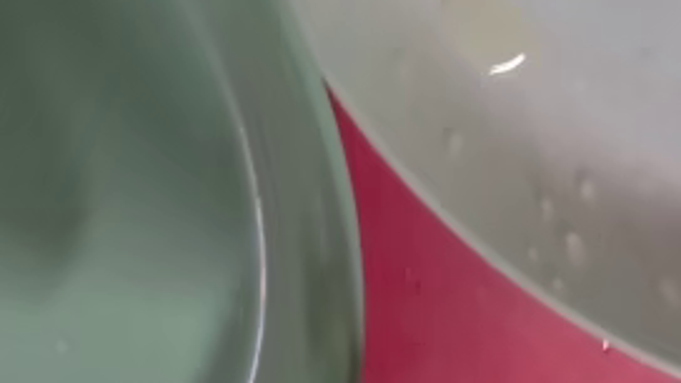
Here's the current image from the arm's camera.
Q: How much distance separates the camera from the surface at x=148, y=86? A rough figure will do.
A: 9cm
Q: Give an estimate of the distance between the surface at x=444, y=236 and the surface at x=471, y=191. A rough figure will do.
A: 3cm
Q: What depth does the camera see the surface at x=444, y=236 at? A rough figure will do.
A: 12cm
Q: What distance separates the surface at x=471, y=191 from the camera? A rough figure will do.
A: 10cm
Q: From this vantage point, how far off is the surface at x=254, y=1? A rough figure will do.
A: 9cm
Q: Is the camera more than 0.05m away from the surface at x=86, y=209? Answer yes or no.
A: yes
